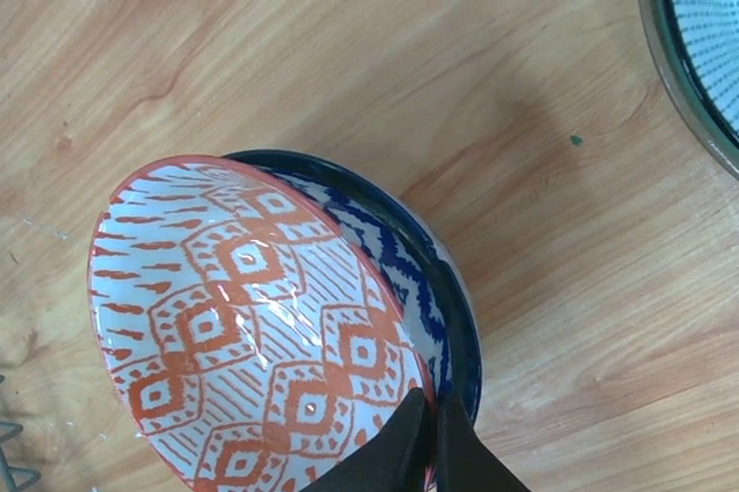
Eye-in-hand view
Distance from the fingertips to the blue bowl located at (389,232): four centimetres.
